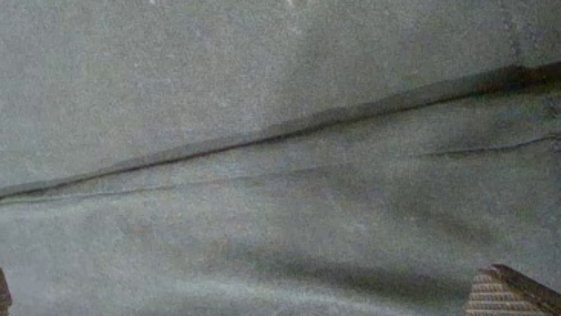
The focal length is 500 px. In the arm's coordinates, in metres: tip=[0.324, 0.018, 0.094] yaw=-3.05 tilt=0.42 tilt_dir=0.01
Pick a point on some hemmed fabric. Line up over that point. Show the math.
Hemmed fabric: pixel (212, 34)
Spot straight below the gripper: (353, 105)
Offset right in the picture ≈ -0.057 m
Offset up in the picture ≈ 0.020 m
Picture right, in the arm's axes = (cos(yaw), sin(yaw)) = (cos(-3.05), sin(-3.05)) = (-0.996, -0.091)
Picture up, in the arm's axes = (-sin(yaw), cos(yaw)) = (0.091, -0.996)
Move = offset right × picture right + offset up × picture up = -0.057 × (-0.996, -0.091) + 0.020 × (0.091, -0.996) = (0.059, -0.015) m
New position = tip + move = (0.324, 0.018) + (0.059, -0.015) = (0.383, 0.003) m
Distance to move = √(0.059² + (-0.015)²) = 0.061 m
Lined up to begin with (within 0.02 m)? 0.061 ≥ 0.02, so no
